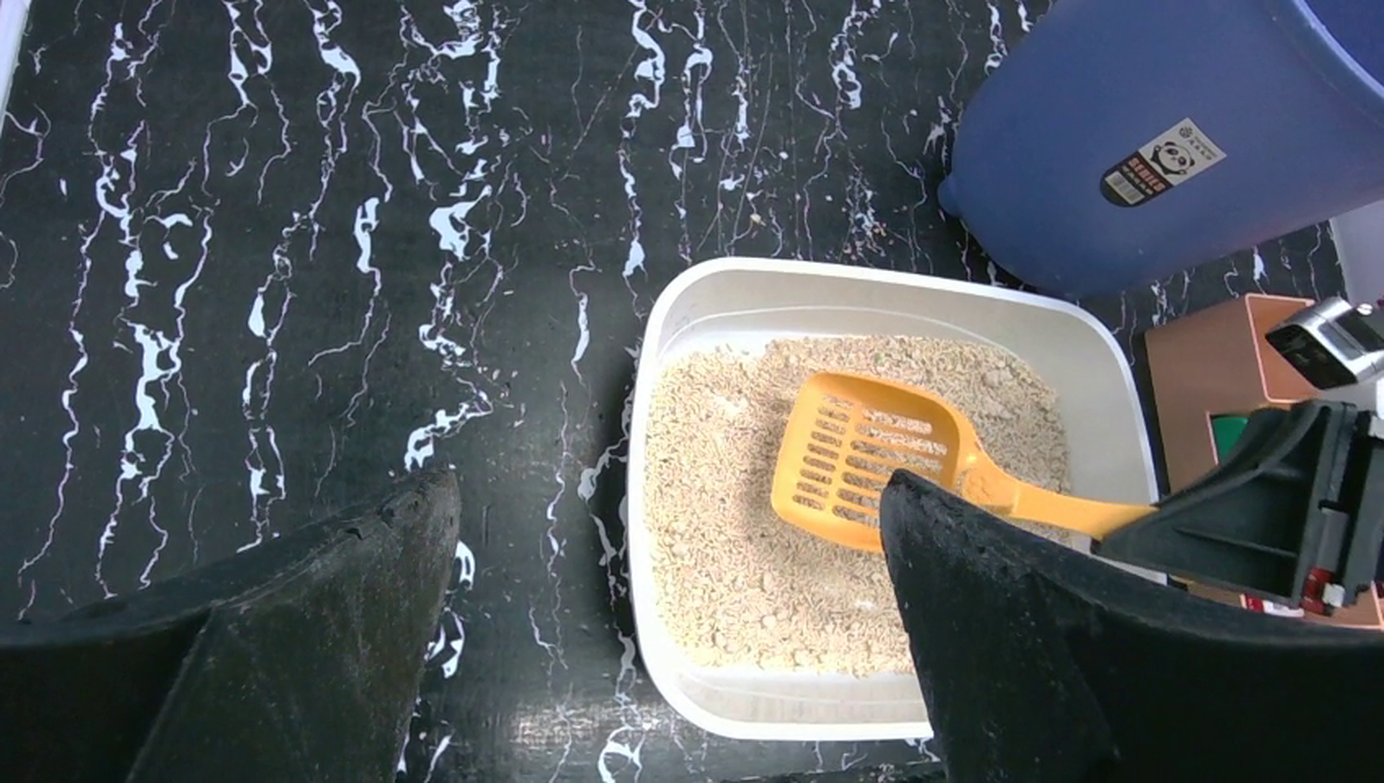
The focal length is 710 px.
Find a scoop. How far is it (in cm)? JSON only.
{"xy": [872, 428], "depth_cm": 44.7}
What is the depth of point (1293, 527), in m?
0.33
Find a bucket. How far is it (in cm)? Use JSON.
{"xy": [1169, 134], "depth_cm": 38.6}
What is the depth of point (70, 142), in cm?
41.9
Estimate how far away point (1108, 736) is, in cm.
7.0
